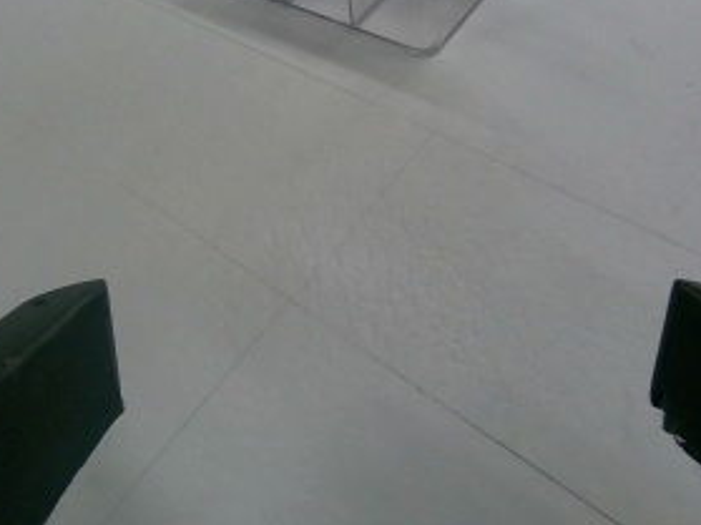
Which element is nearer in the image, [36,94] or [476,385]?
[476,385]

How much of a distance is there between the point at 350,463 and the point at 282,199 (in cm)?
10.4

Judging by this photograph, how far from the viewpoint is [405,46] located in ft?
0.825

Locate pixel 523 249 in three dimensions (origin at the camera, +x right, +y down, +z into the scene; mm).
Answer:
(61, -4, 196)

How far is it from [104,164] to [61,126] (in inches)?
1.44

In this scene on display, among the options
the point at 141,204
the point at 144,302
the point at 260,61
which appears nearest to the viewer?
the point at 144,302

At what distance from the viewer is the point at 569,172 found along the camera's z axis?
0.210m

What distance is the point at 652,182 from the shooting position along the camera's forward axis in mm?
204

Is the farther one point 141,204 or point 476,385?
point 141,204

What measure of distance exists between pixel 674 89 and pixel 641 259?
8.4 cm

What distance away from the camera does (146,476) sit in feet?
0.557

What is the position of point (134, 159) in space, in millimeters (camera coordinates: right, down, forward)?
(-94, -45, 235)

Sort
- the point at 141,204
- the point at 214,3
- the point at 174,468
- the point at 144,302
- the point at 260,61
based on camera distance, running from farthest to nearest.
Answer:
the point at 214,3 → the point at 260,61 → the point at 141,204 → the point at 144,302 → the point at 174,468

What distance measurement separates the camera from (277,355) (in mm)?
185

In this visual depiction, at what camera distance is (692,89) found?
224 mm

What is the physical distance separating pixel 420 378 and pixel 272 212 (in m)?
0.086

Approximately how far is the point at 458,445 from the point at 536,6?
0.671 ft

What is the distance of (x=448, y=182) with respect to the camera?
0.699 feet

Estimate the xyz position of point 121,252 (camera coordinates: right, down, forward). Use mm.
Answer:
(-90, -4, 212)

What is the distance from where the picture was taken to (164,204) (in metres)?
0.222

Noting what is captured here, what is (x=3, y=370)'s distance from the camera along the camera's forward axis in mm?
64

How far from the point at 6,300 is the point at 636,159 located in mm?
248

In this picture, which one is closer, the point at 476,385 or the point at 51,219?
the point at 476,385
